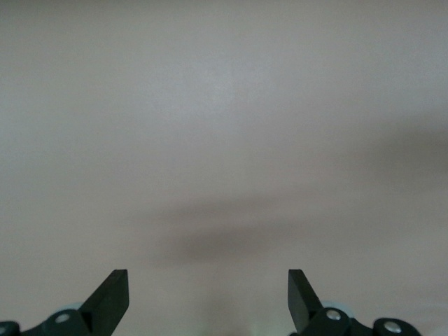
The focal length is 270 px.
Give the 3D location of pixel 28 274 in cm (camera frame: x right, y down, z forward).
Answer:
(-48.0, 25.2, 65.3)

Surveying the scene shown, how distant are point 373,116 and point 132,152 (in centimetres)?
55.4

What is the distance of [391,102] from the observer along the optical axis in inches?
23.99

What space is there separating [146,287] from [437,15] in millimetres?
907

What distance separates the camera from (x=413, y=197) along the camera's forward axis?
0.64m

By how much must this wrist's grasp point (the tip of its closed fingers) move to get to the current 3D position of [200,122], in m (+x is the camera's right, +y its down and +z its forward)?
(-0.047, -0.170, 0.444)

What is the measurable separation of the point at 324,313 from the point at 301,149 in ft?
1.78

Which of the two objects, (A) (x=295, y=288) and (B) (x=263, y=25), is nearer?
(A) (x=295, y=288)

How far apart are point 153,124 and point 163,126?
0.02m

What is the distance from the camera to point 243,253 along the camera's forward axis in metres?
0.66

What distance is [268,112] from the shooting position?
60.8 cm

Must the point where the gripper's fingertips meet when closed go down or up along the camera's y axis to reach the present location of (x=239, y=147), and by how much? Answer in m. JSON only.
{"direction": "up", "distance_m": 0.116}

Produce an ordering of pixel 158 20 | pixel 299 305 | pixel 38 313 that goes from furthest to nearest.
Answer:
pixel 38 313
pixel 158 20
pixel 299 305

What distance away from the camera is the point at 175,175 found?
625mm

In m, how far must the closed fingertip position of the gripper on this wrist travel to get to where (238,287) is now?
0.56

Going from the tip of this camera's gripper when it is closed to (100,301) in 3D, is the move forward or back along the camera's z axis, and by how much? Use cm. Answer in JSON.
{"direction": "back", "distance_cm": 4.6}

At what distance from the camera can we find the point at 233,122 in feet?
2.00

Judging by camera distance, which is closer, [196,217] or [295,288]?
[295,288]

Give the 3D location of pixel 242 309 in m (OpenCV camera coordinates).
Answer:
(0.041, 0.347, 0.679)

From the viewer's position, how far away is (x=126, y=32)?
0.58 metres

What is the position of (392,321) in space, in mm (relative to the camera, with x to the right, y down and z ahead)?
(62, 56, 100)

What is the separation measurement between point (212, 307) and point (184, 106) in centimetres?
49.5

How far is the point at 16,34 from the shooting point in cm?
57.3

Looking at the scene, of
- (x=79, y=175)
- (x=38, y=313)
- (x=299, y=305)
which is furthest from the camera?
(x=38, y=313)

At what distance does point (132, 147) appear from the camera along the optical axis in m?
0.61

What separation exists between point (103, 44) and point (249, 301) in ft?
2.25
